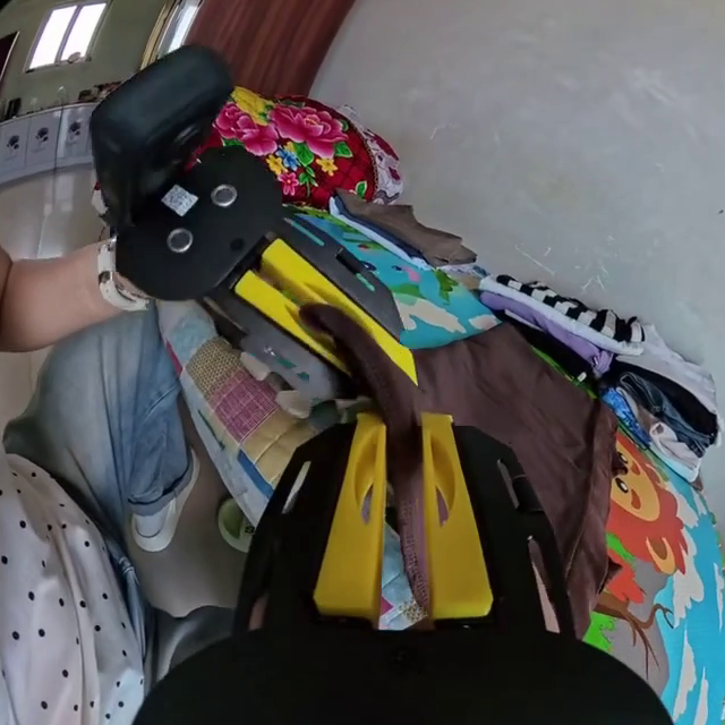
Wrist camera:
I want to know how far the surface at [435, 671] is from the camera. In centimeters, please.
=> 3.4 centimeters.
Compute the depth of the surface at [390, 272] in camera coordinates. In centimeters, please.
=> 72.5 centimeters.
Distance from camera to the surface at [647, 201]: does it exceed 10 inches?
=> Yes.
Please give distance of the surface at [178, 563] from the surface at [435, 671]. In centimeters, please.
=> 83.5 centimeters.
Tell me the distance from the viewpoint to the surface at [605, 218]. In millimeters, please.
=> 774 millimeters.
